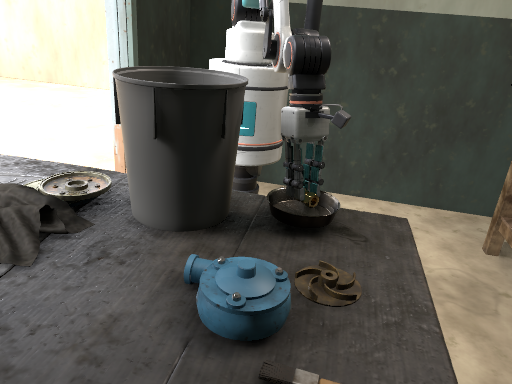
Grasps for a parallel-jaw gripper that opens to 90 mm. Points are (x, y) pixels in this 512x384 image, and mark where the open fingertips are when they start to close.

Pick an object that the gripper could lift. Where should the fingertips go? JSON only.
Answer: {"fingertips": [[349, 274], [351, 307]]}

